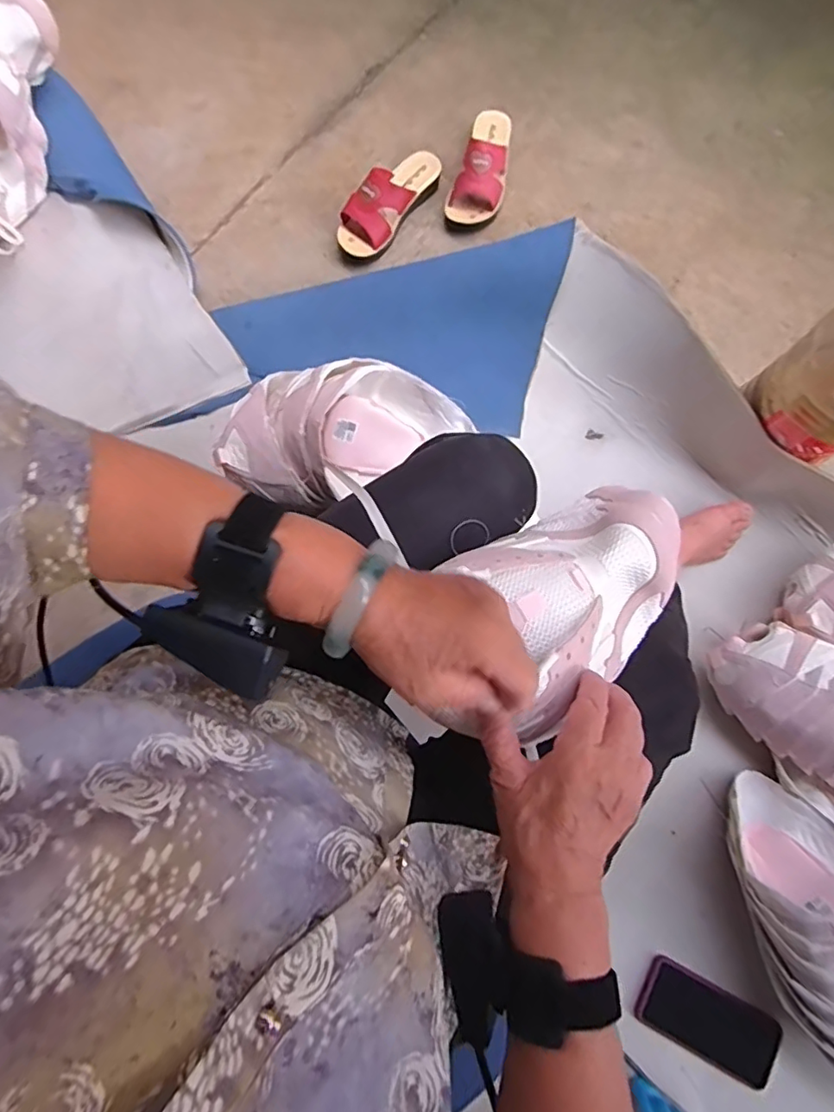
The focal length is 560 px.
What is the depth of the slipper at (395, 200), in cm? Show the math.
Edges: (427, 151), (345, 255)
True size across the view ≈ 22.1 cm
Size in the image = √((427 - 345)² + (255 - 151)²) = 132 px
Distance from the camera = focal length × true size / size in the image = 560 × 22.1 / 132 = 93.8 cm
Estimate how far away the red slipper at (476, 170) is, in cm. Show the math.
Edges: (503, 112), (463, 228)
True size across the view ≈ 20.7 cm
Size in the image = √((503 - 463)² + (228 - 112)²) = 123 px
Distance from the camera = focal length × true size / size in the image = 560 × 20.7 / 123 = 94.2 cm
